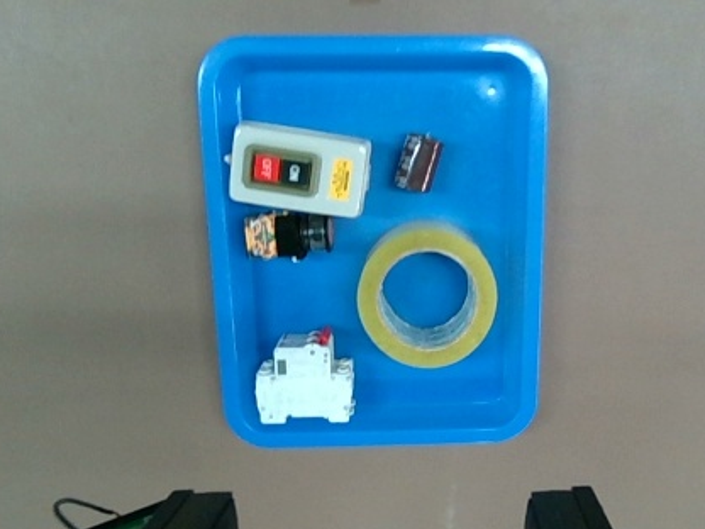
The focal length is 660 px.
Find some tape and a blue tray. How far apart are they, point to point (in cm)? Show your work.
Tape: pixel (424, 346), depth ≈ 52.9 cm
Blue tray: pixel (473, 92), depth ≈ 52.3 cm
Difference in the image plane ≈ 20.7 cm
Depth difference = 52.9 − 52.3 = 0.6 cm
Straight-line distance = √(difference in the image plane² + depth difference²) = √(20.7² + 0.6²) = 20.7 cm
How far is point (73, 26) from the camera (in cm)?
49.8
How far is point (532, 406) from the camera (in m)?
0.56
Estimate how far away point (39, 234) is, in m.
0.53
